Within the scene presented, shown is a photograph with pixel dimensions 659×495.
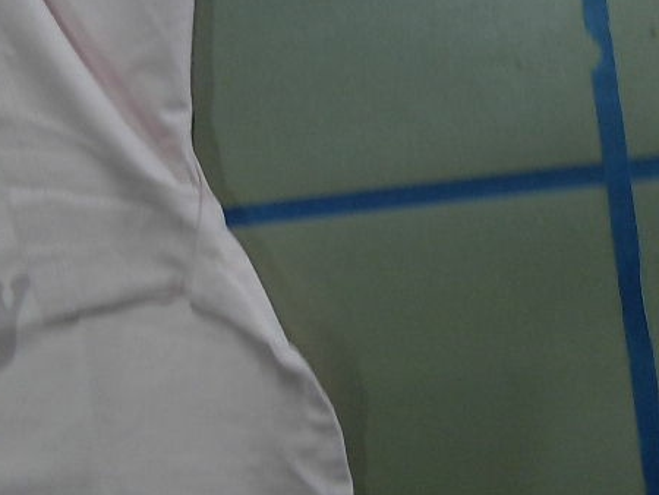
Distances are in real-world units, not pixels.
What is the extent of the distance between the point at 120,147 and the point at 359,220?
0.12m

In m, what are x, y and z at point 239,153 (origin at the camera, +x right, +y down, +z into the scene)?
(-0.041, -0.043, 0.310)

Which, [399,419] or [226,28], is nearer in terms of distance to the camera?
[399,419]

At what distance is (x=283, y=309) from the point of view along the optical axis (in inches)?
11.93

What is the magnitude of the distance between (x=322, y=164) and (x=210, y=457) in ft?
0.46

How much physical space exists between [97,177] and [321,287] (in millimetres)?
118

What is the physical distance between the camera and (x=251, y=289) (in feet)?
0.97

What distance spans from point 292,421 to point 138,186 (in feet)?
0.42

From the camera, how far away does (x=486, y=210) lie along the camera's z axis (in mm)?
288

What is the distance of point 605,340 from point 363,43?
16.3 centimetres

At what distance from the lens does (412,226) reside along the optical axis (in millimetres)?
293

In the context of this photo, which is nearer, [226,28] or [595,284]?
[595,284]

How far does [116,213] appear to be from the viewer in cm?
31.6

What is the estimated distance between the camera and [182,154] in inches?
12.16

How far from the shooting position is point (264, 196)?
0.31m

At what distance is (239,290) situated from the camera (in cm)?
29.3

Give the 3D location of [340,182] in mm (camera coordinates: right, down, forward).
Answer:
(5, -29, 300)

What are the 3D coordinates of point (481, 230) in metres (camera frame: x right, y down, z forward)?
(0.064, -0.007, 0.288)

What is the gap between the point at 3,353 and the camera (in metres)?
0.33

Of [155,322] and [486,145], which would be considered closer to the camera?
[486,145]

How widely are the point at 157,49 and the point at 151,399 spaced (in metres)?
0.16
